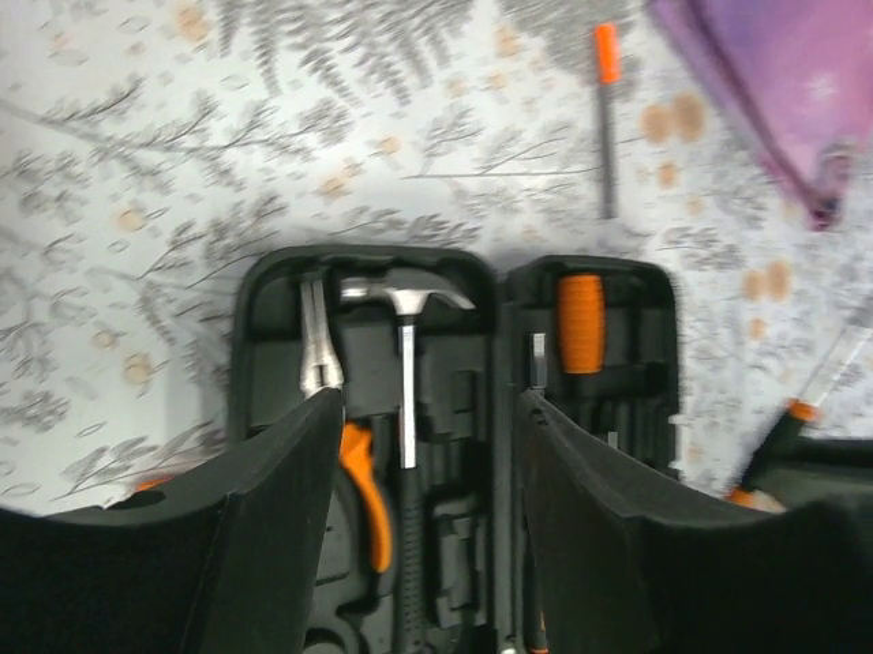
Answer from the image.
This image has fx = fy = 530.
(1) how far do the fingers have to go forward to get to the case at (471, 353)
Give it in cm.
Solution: 9.8 centimetres
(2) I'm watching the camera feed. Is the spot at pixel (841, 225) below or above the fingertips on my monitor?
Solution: above
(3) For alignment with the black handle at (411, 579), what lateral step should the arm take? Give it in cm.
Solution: left 1.2 centimetres
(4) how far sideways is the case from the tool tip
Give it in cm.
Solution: right 2.1 centimetres
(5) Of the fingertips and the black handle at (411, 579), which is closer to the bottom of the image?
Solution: the black handle at (411, 579)
